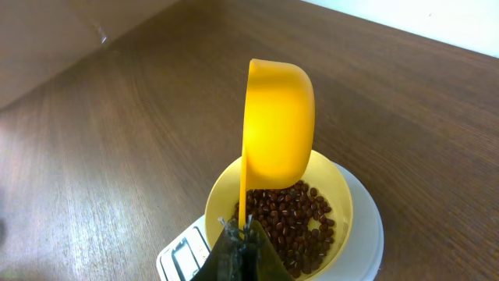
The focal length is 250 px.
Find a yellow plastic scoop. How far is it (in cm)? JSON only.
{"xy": [279, 109], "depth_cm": 10.5}
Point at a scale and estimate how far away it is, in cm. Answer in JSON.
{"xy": [181, 258], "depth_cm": 27.0}
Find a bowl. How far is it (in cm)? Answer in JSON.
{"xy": [323, 176], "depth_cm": 22.7}
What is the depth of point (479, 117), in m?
0.284
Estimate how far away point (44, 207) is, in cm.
41.6
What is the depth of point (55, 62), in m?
0.746
